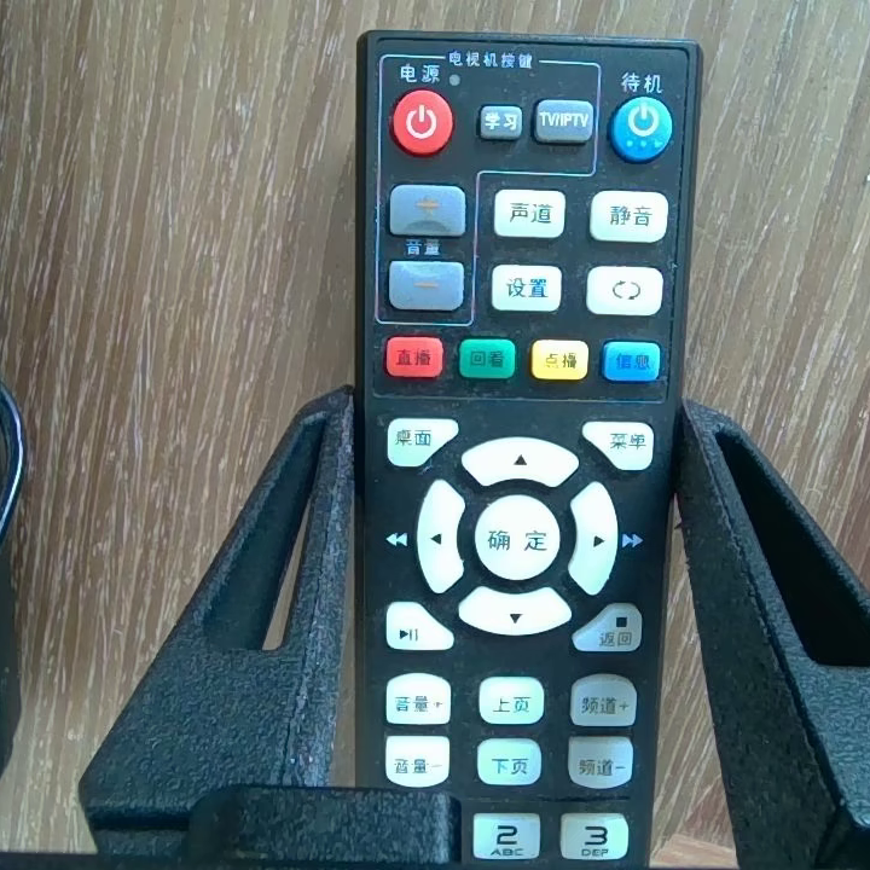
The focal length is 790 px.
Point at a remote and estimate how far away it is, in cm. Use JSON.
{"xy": [522, 506], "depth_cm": 11.5}
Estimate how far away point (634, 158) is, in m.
0.108
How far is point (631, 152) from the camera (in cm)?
10.7
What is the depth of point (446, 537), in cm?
11.6
